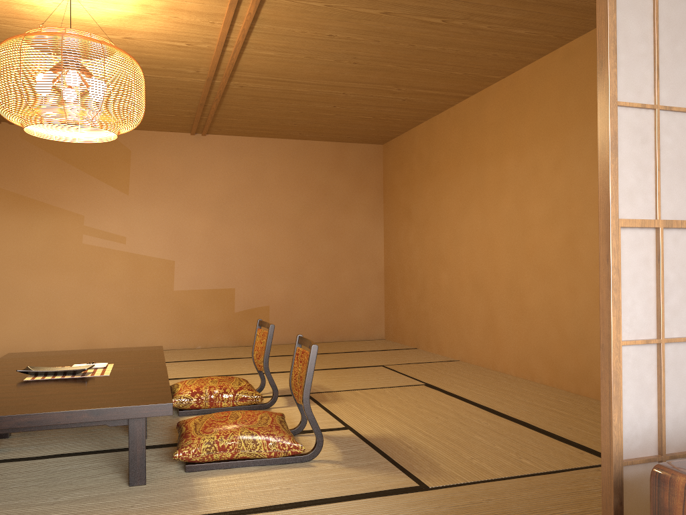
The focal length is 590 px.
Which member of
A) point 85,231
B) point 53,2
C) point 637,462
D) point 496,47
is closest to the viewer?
point 637,462

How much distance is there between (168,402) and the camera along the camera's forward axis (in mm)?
2428

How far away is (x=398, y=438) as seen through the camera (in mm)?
3143

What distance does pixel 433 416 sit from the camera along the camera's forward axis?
3606mm

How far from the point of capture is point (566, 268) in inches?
169

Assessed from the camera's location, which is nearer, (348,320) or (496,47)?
(496,47)

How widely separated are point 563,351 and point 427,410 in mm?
1265

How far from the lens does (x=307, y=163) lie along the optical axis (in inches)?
289

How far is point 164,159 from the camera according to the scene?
6811mm

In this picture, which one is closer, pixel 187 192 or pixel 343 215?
pixel 187 192

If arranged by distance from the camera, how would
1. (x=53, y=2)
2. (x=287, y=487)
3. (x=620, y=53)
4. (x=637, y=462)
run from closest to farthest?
(x=637, y=462) < (x=287, y=487) < (x=620, y=53) < (x=53, y=2)

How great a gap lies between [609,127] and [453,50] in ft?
10.5

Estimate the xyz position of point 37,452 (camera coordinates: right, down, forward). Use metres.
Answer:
(-1.51, 0.91, 2.95)

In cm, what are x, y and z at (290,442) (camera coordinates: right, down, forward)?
(-24, 80, 272)

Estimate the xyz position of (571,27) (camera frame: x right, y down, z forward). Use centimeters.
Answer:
(153, -162, 397)

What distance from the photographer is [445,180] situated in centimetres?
603

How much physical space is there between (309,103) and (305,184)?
5.55 ft

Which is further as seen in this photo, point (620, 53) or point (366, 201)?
point (366, 201)

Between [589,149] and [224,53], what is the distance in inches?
106

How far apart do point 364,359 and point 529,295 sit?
75.0 inches

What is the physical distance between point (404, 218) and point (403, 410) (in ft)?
11.9

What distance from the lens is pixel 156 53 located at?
437cm

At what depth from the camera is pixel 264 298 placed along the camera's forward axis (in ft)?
23.5
